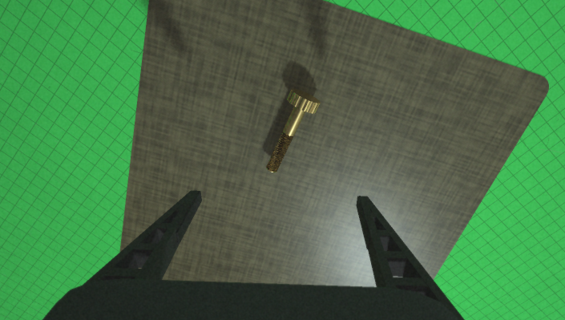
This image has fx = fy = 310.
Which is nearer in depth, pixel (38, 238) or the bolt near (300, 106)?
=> bolt near (300, 106)
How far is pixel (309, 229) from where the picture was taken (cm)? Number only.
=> 23.2
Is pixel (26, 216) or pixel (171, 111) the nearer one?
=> pixel (171, 111)
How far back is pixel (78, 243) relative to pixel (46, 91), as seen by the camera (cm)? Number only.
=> 4.9
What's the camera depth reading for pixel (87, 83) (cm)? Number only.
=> 20.0
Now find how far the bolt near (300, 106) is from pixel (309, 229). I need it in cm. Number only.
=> 10.1
